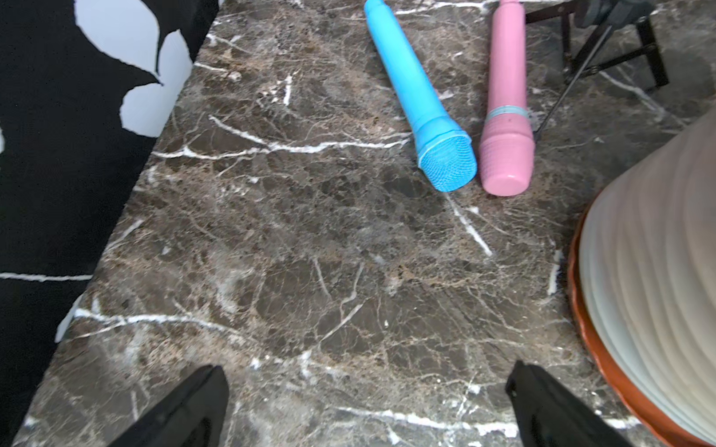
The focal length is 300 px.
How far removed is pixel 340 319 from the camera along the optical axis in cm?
26.3

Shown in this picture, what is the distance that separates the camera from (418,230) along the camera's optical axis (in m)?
0.28

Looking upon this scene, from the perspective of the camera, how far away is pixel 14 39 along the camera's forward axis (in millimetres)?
238

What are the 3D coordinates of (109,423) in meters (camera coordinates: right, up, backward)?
(-0.206, -0.155, -0.262)

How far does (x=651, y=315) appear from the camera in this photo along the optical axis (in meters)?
0.16

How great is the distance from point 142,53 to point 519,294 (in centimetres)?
45.4

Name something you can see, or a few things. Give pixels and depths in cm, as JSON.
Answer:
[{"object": "blue toy microphone", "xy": [414, 89], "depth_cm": 28.0}]

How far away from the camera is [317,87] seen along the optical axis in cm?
33.7

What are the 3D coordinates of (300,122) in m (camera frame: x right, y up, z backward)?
(-0.063, 0.104, -0.326)

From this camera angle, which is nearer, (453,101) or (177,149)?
(453,101)

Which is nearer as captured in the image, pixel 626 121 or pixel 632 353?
pixel 632 353

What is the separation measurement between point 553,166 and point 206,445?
319 mm

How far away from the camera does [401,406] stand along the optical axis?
24.0 cm

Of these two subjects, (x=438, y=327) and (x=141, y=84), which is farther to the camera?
(x=141, y=84)

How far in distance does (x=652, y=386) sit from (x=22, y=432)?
47.3cm

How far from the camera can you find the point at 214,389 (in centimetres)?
9.4

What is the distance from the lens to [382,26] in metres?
0.32

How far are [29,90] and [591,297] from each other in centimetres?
46.7
